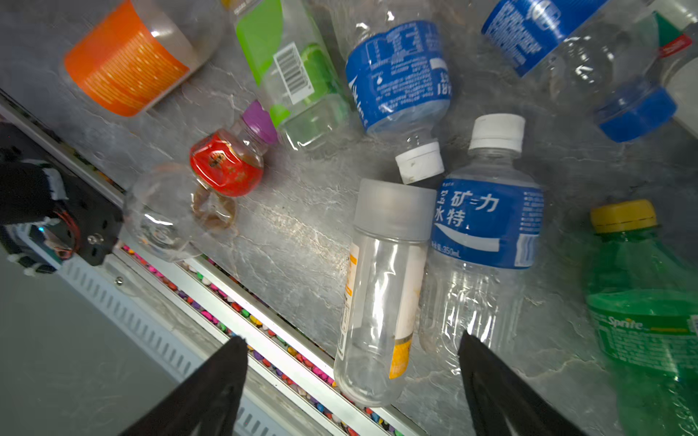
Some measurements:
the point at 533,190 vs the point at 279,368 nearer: The point at 533,190.
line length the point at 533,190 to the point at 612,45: 8 cm.
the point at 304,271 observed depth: 24 cm.
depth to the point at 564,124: 19 cm.
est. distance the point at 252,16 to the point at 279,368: 29 cm.
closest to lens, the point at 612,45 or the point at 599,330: The point at 612,45.
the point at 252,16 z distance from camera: 17 cm.
